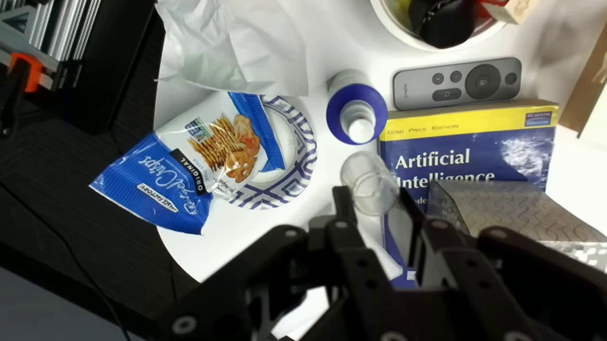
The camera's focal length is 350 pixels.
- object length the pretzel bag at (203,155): 177 mm
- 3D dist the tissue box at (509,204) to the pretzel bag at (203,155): 310 mm
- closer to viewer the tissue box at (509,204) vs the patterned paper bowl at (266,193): the tissue box
